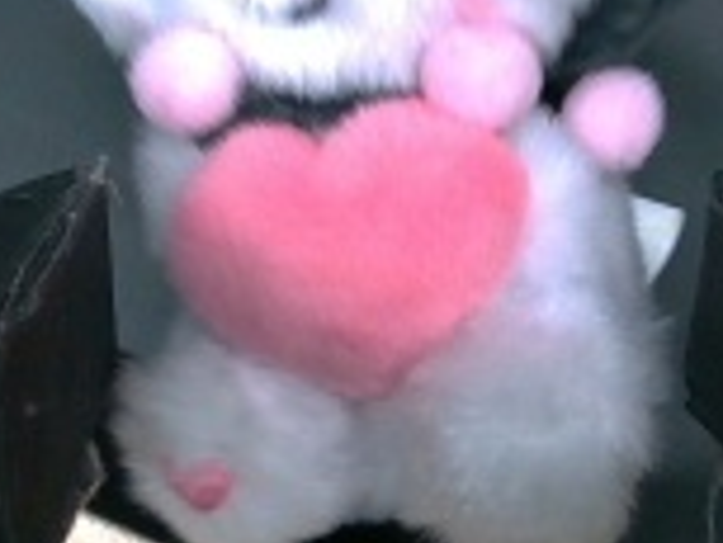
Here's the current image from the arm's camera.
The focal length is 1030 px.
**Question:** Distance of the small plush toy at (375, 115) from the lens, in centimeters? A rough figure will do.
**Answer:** About 9cm from the camera.

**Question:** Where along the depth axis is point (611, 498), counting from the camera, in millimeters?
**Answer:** Somewhere near 88mm.

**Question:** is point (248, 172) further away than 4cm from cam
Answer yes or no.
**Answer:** Yes.

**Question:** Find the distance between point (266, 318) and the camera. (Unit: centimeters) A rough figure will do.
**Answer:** Around 9cm.

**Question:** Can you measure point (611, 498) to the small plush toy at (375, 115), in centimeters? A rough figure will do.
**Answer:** Close to 4cm.

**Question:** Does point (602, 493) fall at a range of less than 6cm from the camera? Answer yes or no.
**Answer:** No.

